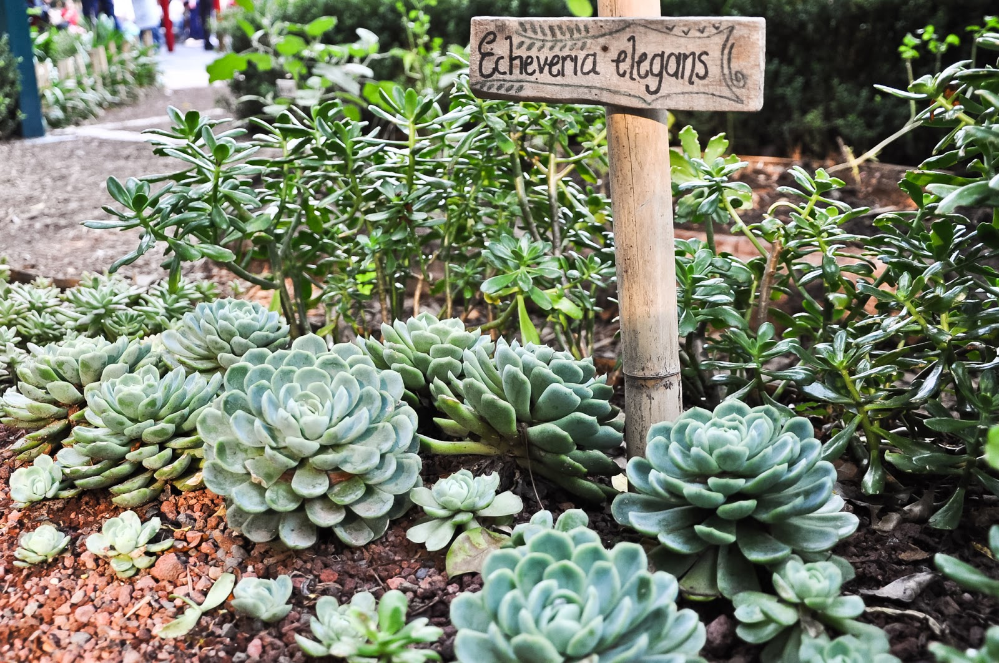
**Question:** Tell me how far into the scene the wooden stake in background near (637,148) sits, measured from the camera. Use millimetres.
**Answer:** 845 millimetres

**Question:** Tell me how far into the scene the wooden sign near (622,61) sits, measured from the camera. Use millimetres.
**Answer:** 816 millimetres

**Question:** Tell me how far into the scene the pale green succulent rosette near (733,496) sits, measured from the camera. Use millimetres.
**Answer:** 779 millimetres

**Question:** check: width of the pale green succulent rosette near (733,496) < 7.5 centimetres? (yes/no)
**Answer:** no

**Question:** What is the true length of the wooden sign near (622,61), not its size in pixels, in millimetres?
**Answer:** 213 millimetres

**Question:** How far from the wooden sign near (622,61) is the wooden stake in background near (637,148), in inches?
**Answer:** 2.7 inches

